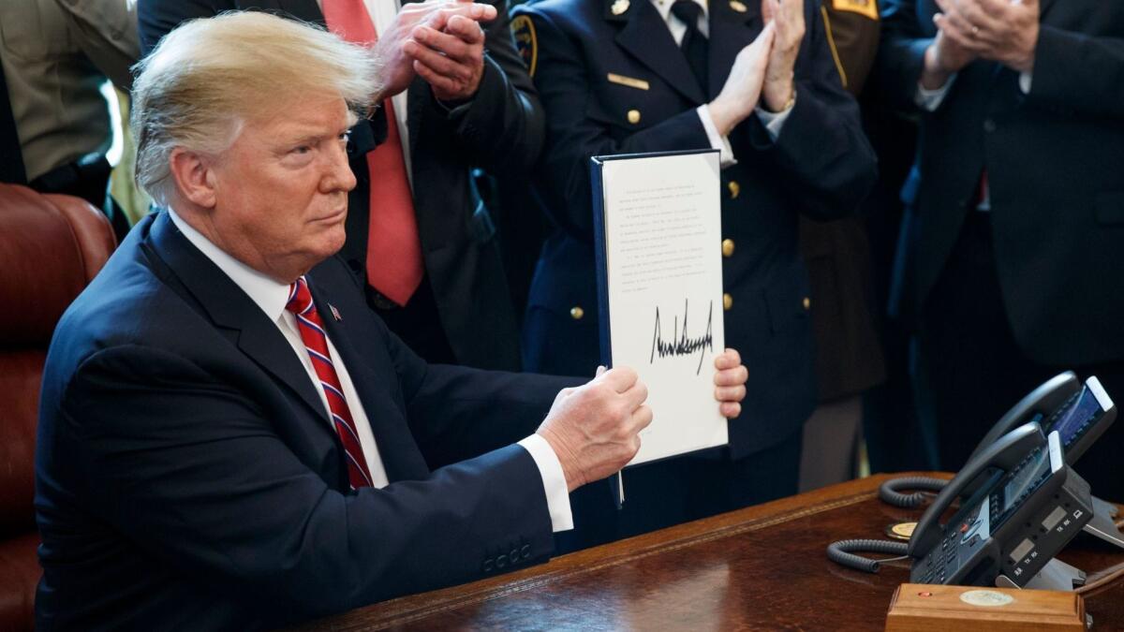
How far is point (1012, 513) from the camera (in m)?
1.704
